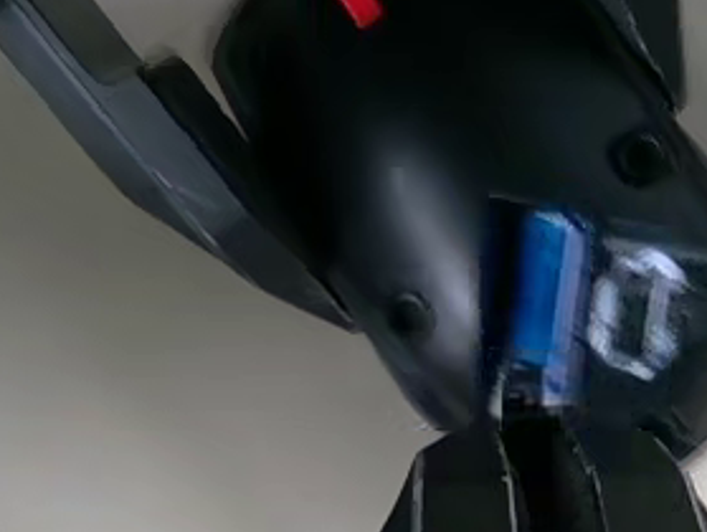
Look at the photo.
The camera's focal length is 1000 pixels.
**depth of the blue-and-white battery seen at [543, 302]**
13.8cm

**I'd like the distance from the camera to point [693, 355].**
13.7cm

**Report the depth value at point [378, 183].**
14.8cm

